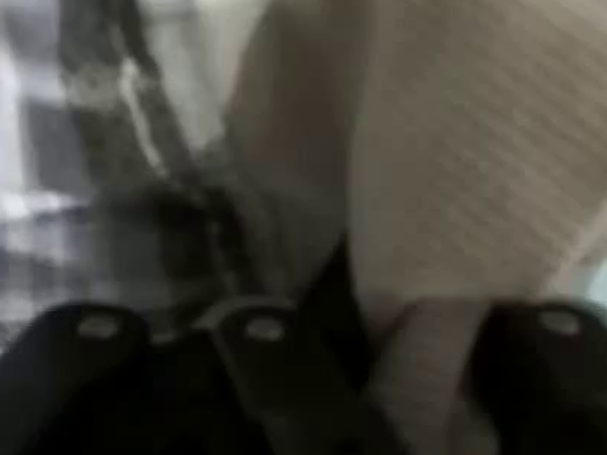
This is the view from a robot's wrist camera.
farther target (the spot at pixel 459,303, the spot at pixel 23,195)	The spot at pixel 23,195.
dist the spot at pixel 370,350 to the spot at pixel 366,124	3.4 cm.
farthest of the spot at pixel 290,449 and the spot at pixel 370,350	The spot at pixel 370,350.
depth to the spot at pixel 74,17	14.8 cm.
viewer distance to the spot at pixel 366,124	14.5 cm.
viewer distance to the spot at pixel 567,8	13.7 cm.
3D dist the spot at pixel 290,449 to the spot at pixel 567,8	6.9 cm.
